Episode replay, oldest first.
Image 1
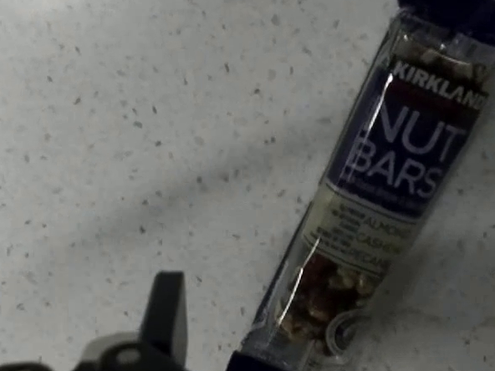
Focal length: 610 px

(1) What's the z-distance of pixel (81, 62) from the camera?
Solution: 0.219 meters.
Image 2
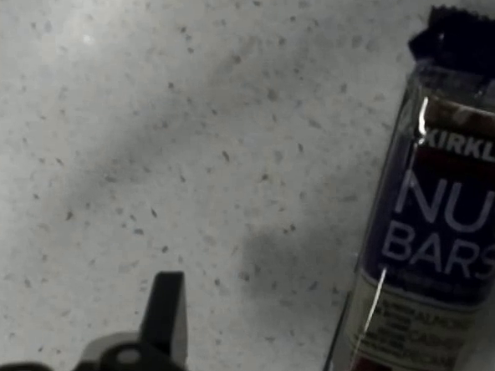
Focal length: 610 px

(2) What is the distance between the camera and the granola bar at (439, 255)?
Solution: 0.159 meters.
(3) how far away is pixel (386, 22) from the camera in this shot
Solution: 0.165 meters.
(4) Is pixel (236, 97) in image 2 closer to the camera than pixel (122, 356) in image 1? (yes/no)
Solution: No.
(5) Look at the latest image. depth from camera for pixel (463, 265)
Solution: 0.158 meters.
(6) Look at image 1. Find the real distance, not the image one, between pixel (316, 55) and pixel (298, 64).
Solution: 0.007 meters.
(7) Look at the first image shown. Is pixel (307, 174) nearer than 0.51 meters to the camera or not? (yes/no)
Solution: Yes.
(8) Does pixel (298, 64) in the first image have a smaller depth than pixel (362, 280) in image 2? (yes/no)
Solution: No.
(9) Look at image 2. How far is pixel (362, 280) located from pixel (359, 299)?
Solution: 0.006 meters.
